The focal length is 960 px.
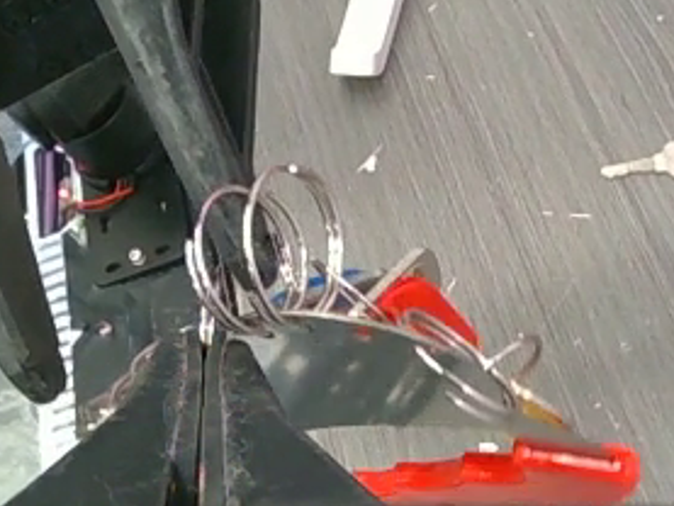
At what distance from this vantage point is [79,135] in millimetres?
560

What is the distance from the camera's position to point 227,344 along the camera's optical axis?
0.443 ft

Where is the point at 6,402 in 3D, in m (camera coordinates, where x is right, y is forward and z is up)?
(-0.207, 0.580, -0.094)

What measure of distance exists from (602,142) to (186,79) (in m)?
0.45

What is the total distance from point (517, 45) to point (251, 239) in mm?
489

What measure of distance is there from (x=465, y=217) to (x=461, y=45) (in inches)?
4.91

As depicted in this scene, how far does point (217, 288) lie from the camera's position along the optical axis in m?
0.14

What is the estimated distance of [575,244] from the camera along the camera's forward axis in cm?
53.2

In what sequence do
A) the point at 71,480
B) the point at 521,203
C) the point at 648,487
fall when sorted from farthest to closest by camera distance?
the point at 521,203 > the point at 648,487 > the point at 71,480

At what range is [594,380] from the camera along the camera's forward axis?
1.625 feet

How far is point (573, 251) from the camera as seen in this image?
1.738ft

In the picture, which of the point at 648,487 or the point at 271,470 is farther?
the point at 648,487

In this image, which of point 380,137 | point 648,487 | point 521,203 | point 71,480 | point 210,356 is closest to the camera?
point 71,480

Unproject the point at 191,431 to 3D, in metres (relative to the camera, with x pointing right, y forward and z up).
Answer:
(-0.016, 0.100, -0.019)

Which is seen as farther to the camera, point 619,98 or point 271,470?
point 619,98

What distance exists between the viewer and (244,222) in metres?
0.15

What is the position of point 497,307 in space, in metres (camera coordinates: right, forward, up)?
(0.084, 0.526, -0.029)

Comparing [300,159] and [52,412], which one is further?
[300,159]

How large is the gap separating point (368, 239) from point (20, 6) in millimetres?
392

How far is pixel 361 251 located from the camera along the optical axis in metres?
0.56

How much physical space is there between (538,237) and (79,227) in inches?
11.60

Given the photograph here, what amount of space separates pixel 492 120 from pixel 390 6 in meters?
0.10

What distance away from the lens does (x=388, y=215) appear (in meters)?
0.57
